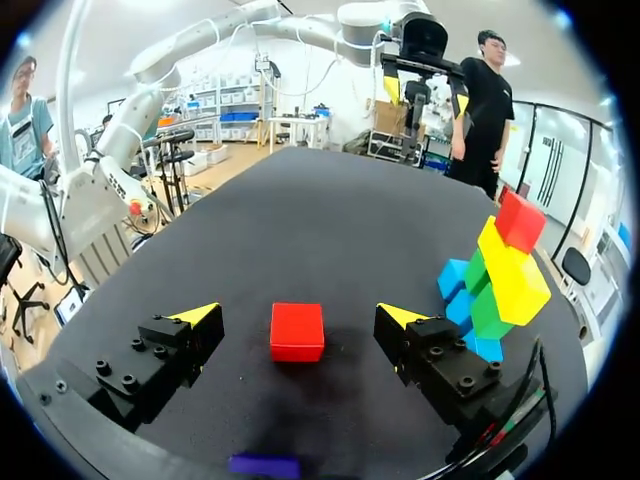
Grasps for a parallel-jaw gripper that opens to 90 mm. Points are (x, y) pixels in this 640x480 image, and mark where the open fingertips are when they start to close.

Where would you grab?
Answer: [[256, 339], [333, 339]]

